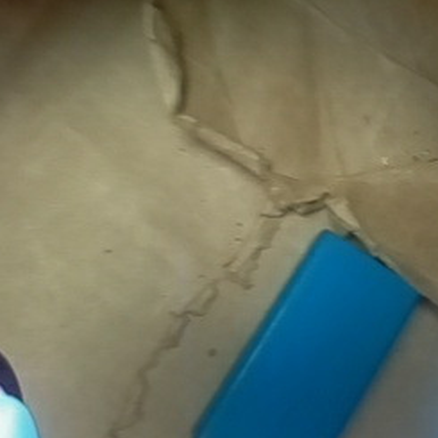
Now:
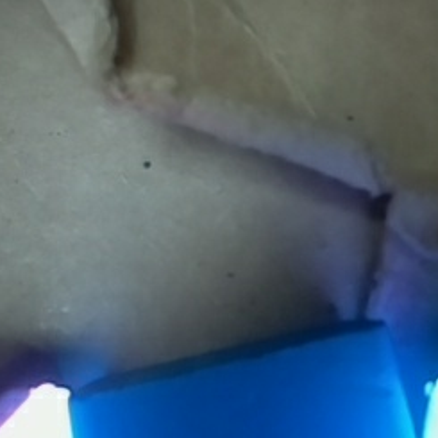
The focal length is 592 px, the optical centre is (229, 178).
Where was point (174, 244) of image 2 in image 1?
[181, 182]
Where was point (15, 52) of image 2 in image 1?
[137, 92]
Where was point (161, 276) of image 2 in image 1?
[173, 193]
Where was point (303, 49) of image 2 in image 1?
[251, 117]
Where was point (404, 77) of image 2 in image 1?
[291, 138]
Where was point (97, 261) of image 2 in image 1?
[150, 182]
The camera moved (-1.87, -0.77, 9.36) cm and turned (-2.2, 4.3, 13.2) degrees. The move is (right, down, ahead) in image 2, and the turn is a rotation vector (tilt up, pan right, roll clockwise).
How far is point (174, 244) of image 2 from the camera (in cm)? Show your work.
Match in image 1: (181, 182)
Lens distortion: small
Corrected for the turn = (181, 182) rotated by (2.2, -4.3, -13.2) degrees = (136, 175)
Shift in y = 175 − 244 = -69 px
Pixels from centre = 175 − 178 = -3 px
Depth = (focal length × move down − pixels from centre × move ahead) / shift = (592 × (-0.77) − (-3) × 9.36) / (-69) = (-455.84 − (-28.08)) / (-69) = -427.76 / (-69) = 6.2 cm
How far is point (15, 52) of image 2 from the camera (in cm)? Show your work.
Match in image 1: (137, 92)
Lens distortion: small
Corrected for the turn = (137, 92) rotated by (2.2, -4.3, -13.2) degrees = (70, 96)
Shift in x = 70 − 15 = 55 px
Pixels from centre = 70 − 229 = -159 px
Depth = (focal length × move right − pixels from centre × move ahead) / shift = (592 × (-1.87) − (-159) × 9.36) / 55 = (-1107.04 − (-1488.24)) / 55 = 381.2 / 55 = 6.9 cm
